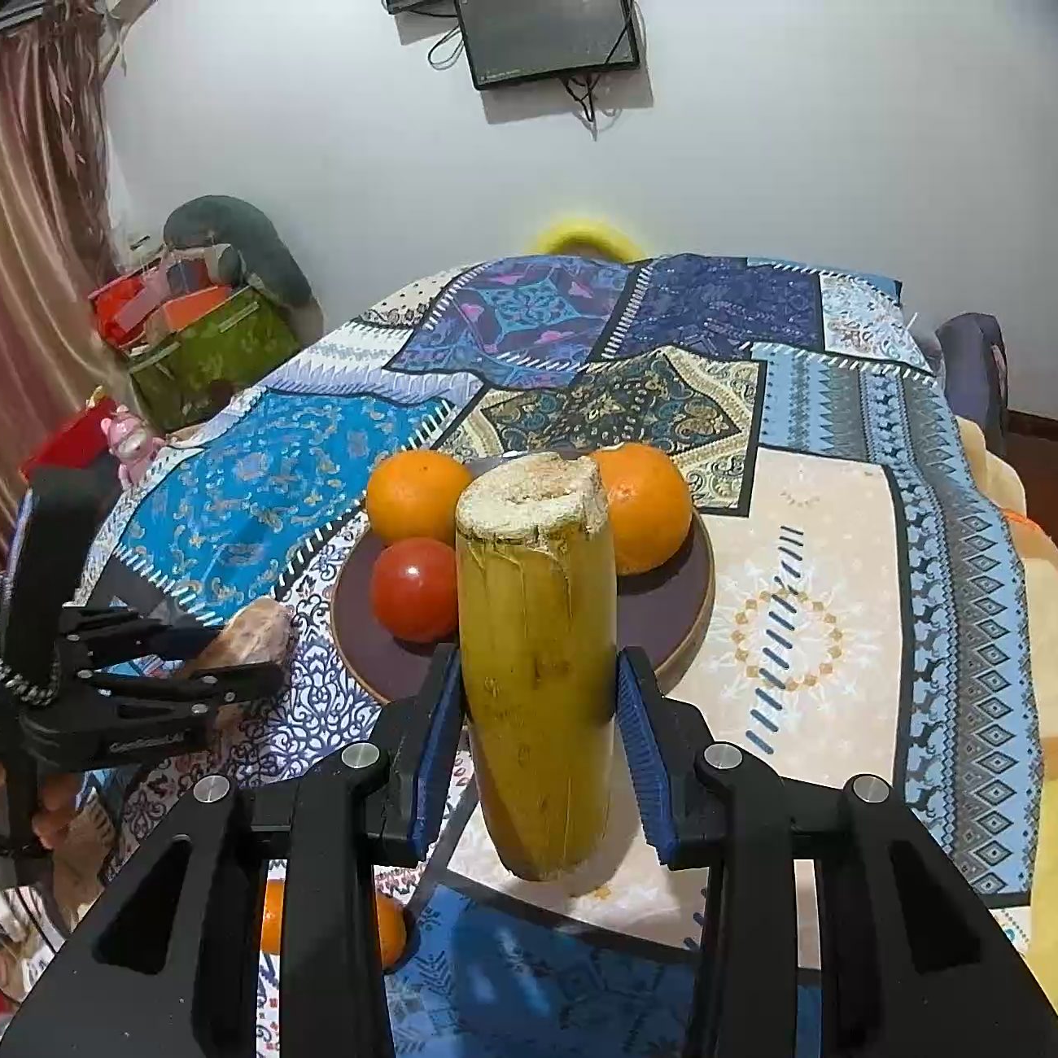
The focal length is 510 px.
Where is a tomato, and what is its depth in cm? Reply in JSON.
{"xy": [413, 588], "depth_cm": 21.5}
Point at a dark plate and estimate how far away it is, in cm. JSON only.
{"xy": [672, 619], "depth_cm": 21.3}
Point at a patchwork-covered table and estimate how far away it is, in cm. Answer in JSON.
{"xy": [835, 570], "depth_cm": 22.5}
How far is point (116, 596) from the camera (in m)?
0.307
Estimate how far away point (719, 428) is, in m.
0.333
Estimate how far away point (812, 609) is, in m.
0.215
